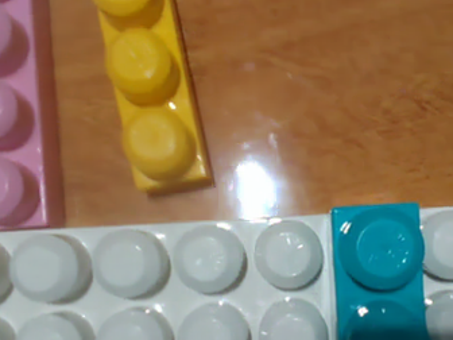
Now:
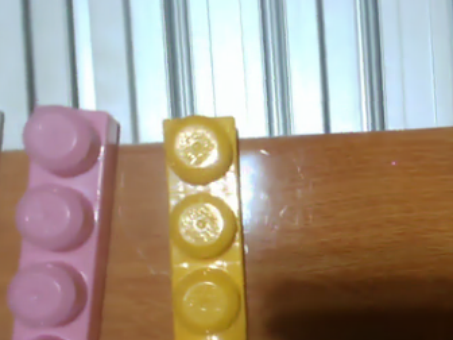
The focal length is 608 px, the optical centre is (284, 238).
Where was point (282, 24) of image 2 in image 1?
out of view
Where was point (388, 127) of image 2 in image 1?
out of view
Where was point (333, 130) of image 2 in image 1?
out of view
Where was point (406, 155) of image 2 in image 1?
out of view
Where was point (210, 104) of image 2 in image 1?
out of view
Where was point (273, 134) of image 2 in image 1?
out of view
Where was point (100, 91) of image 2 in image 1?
out of view
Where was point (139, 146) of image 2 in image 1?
out of view
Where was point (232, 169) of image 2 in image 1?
out of view
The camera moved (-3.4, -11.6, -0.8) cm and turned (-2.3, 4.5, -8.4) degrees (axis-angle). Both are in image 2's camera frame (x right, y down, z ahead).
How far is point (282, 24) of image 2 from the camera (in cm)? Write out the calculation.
Match in image 1: out of view, so can't triangulate
Depth by eye ≈ 28.7 cm
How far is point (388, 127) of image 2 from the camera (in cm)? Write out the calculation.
Match in image 1: out of view, so can't triangulate
Depth by eye ≈ 29.0 cm
